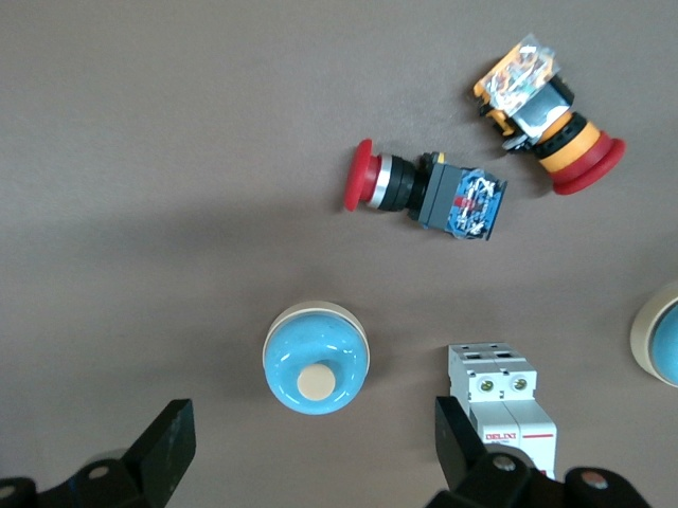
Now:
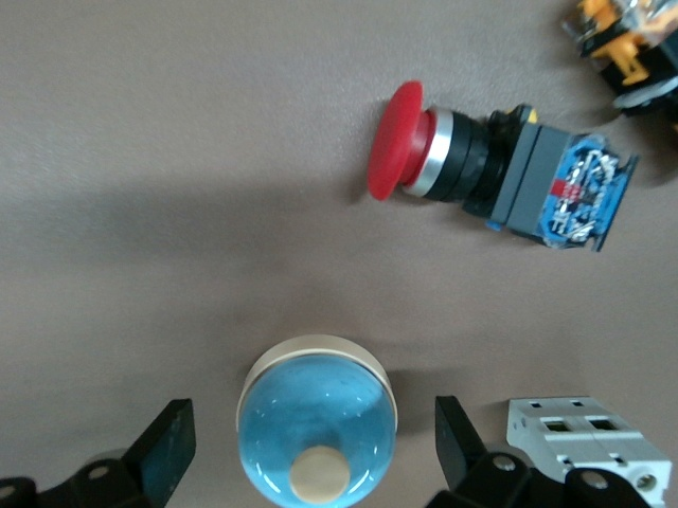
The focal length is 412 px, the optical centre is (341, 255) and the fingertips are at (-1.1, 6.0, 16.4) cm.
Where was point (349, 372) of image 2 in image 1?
[335, 321]
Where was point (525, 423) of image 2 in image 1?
[455, 358]
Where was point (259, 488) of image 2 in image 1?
[278, 395]
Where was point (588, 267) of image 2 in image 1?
[491, 251]
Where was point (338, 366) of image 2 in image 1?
[328, 318]
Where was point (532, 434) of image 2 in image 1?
[458, 363]
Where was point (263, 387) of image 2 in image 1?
[279, 334]
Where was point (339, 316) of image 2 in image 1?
[329, 288]
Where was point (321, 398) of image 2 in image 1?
[317, 337]
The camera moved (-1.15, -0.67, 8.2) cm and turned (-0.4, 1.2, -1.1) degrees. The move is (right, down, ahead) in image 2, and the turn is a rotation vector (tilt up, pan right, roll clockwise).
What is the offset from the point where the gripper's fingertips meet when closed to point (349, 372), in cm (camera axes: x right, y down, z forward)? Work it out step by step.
Match in image 1: (335, 321)
Lens distortion: small
Without the rotation = (335, 321) rotated by (0.4, -1.2, 1.1) degrees = (325, 318)
Disparity in y = 318 - 372 = -54 px
Pixels from centre = 318 - 255 = 63 px
Depth = (focal length * move down - pixels from centre * move ahead) / disparity = (412 * (-0.67) - 63 * 8.2) / (-54) = (-276.04 - 516.6) / (-54) = -792.64 / (-54) = 14.7 cm
Right of the camera = (x - centre x) * depth / focal length = (349 - 341) * 14.7 / 412 = 0.3 cm
Down from the camera = (y - centre y) * depth / focal length = (372 - 255) * 14.7 / 412 = 4.2 cm
From the fingertips = (right, down, depth) - fingertips = (0.3, 4.2, 14.7) - (-1.1, 6.0, 16.4) = (1.4, -1.8, -1.7) cm
Between the fingers? no
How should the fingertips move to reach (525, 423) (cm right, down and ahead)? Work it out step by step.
Match in image 1: (455, 358)
Lens distortion: small
Without the rotation = (455, 358) rotated by (0.4, -1.2, 1.1) degrees = (444, 356)
Disparity in x = 444 - 525 = -81 px
Pixels from centre = 444 - 341 = 103 px
Depth = (focal length * move right - pixels from centre * move ahead) / disparity = (412 * (-1.15) - 103 * 8.2) / (-81) = (-473.8 - 844.6) / (-81) = -1318.4 / (-81) = 16.3 cm
Right of the camera ~ 7.4 cm
Down from the camera ~ 6.8 cm
From the fingertips = (right, down, depth) - fingertips = (7.4, 6.8, 16.3) - (-1.1, 6.0, 16.4) = (8.5, 0.8, -0.1) cm
Between the fingers? no
